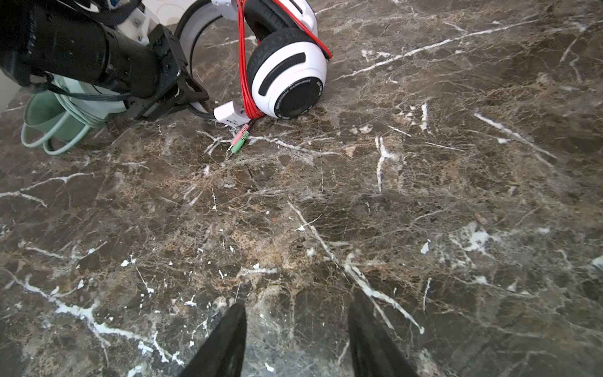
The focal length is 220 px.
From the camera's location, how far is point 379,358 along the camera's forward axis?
64 millimetres

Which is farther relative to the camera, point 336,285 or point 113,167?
point 113,167

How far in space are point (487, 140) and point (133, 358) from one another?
442mm

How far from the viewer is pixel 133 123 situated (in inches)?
15.01

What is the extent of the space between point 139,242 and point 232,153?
0.161 m

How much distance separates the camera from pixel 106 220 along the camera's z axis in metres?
0.308

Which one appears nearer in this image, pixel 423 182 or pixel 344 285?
pixel 344 285

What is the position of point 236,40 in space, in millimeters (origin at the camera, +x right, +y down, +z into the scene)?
(-125, -265, 418)

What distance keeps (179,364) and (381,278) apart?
0.216 metres

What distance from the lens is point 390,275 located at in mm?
212

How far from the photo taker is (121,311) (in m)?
0.250

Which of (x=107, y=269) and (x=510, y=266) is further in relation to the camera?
(x=107, y=269)

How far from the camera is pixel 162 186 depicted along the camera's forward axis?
12.28 inches

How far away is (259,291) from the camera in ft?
0.751

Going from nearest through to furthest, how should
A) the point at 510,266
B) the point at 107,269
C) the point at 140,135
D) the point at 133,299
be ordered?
the point at 510,266 → the point at 133,299 → the point at 107,269 → the point at 140,135

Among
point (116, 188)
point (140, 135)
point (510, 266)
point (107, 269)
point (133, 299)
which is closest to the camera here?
point (510, 266)

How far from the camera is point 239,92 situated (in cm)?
35.8

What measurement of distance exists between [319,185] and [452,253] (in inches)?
5.73

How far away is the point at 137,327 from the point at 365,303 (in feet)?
0.812

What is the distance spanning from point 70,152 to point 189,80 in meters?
0.297

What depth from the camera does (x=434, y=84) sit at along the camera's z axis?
29.0 centimetres

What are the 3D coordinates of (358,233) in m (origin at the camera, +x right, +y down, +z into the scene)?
(0.060, 0.045, 0.233)

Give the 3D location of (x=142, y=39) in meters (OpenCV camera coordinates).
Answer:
(-0.196, -0.171, 0.265)
